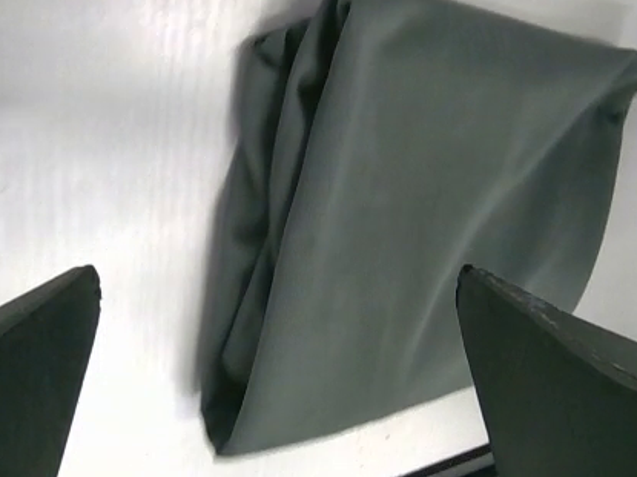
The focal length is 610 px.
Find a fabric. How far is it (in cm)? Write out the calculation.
Location: (424, 132)
Endpoints: (350, 425), (468, 6)
Apparent span = sqrt((468 - 350)**2 + (425 - 6)**2) = 435 px
Actual span ~ 19.5 cm
Depth = focal length * actual span / apparent span = 610 * 19.5 / 435 = 27.3 cm
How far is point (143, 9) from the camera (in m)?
0.20
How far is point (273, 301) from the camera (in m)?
0.24
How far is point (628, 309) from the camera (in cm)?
43.6
